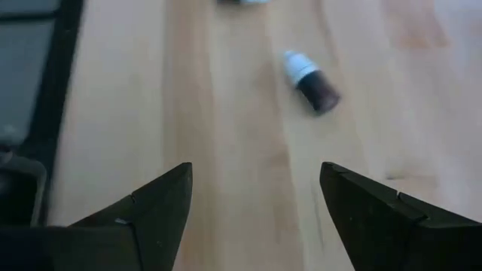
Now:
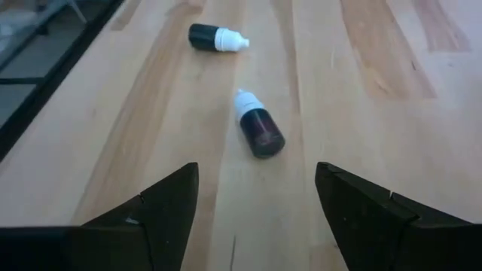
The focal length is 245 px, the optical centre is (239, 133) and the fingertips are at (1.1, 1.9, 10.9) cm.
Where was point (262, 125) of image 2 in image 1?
[322, 88]
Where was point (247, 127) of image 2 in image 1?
[307, 91]
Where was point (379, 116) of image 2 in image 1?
[404, 64]
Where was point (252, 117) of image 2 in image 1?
[311, 82]
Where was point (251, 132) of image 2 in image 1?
[312, 95]
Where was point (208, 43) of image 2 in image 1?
out of view
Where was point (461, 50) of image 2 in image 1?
out of view
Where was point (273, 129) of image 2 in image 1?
[332, 91]
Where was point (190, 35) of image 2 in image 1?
out of view
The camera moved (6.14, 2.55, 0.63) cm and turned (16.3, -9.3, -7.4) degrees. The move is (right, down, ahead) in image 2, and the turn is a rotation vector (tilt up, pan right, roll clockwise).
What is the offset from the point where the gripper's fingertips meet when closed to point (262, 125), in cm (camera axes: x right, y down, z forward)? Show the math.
Match in image 1: (322, 88)
Lens distortion: small
Corrected for the turn = (322, 88) rotated by (-16.3, 9.3, 7.4) degrees = (370, 172)
Disparity in x = 370 - 262 = 108 px
Pixels from centre = 370 - 239 = 131 px
Depth = (focal length × move right - pixels from centre × move ahead) / disparity = (245 × 6.14 - 131 × 0.63) / 108 = (1504.3 - 82.53) / 108 = 1421.77 / 108 = 13.2 cm
Right of the camera = (x - centre x) × depth / focal length = (262 - 239) × 13.2 / 245 = 1.2 cm
Down from the camera = (y - centre y) × depth / focal length = (125 - 133) × 13.2 / 245 = -0.4 cm
From the fingertips = (right, down, depth) - fingertips = (1.2, -0.4, 13.2) - (1.1, 1.9, 10.9) = (0.1, -2.3, 2.3) cm
If I closed now, would that point be between the fingertips? no
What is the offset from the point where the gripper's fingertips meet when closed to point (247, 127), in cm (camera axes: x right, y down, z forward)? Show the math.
Match in image 1: (307, 91)
Lens distortion: small
Corrected for the turn = (307, 91) rotated by (-16.3, 9.3, 7.4) degrees = (353, 173)
Disparity in x = 353 - 247 = 106 px
Pixels from centre = 353 - 239 = 114 px
Depth = (focal length × move right - pixels from centre × move ahead) / disparity = (245 × 6.14 - 114 × 0.63) / 106 = (1504.3 - 71.82) / 106 = 1432.48 / 106 = 13.5 cm
Right of the camera = (x - centre x) × depth / focal length = (247 - 239) × 13.5 / 245 = 0.4 cm
Down from the camera = (y - centre y) × depth / focal length = (127 - 133) × 13.5 / 245 = -0.3 cm
From the fingertips = (right, down, depth) - fingertips = (0.4, -0.3, 13.5) - (1.1, 1.9, 10.9) = (-0.7, -2.2, 2.6) cm
If I closed now, would that point be between the fingertips? no
